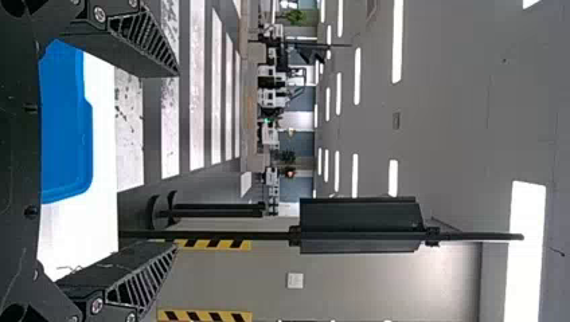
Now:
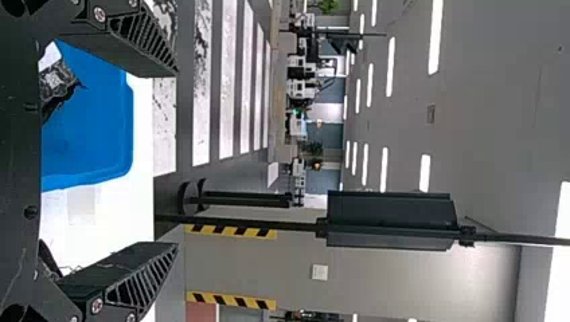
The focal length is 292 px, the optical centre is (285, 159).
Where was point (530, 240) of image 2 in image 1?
[488, 237]
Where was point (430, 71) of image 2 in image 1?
[394, 80]
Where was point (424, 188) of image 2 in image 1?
[392, 192]
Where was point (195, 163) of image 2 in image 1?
[165, 175]
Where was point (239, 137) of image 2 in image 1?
[211, 148]
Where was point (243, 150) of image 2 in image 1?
[215, 161]
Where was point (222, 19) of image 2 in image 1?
[190, 29]
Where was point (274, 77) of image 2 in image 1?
[245, 87]
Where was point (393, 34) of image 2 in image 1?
[358, 44]
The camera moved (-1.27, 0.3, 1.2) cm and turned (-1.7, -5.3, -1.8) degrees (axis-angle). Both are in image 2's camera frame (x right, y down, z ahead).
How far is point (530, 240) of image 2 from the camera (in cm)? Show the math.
Match in image 1: (488, 237)
Lens distortion: small
Without the rotation = (488, 237) rotated by (1.7, 5.3, 1.8) degrees = (526, 240)
Parallax in x = 526 - 530 = -4 px, too small to triangulate
Depth ~ 151.2 cm
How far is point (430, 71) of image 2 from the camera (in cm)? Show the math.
Match in image 1: (394, 80)
Lens distortion: small
Without the rotation = (394, 80) rotated by (1.7, 5.3, 1.8) degrees = (430, 71)
Parallax in x = 430 - 430 = 0 px, too small to triangulate
Depth ~ 418.0 cm
